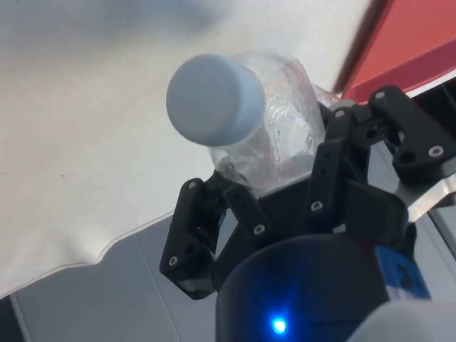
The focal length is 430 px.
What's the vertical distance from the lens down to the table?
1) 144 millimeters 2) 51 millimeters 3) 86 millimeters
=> 1) 144 millimeters
